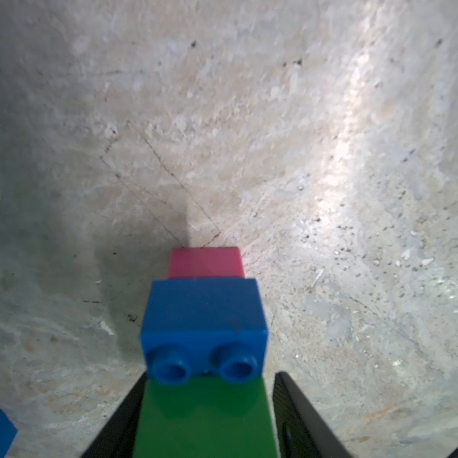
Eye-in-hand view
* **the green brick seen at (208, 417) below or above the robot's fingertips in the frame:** Below.
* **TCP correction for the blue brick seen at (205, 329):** Left: 0.3 cm, up: 3.7 cm.
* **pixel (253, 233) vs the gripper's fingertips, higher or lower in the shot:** Higher.
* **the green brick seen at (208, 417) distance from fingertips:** 3.0 cm.
